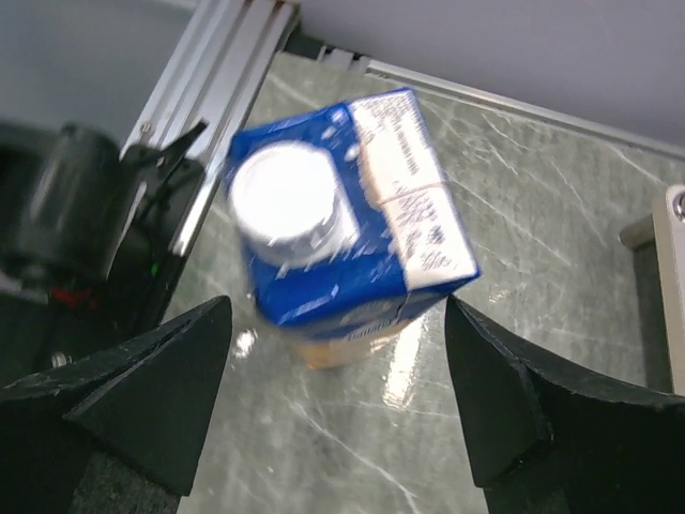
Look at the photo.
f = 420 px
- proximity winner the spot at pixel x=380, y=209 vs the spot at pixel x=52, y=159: the spot at pixel x=380, y=209
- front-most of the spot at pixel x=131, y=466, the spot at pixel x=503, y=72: the spot at pixel x=131, y=466
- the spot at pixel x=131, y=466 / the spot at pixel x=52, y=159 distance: 0.194 m
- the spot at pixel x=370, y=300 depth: 0.116 m
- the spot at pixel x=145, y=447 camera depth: 0.089 m
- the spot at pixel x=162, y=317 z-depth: 0.333 m
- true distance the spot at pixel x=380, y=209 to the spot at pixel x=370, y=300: 0.026 m
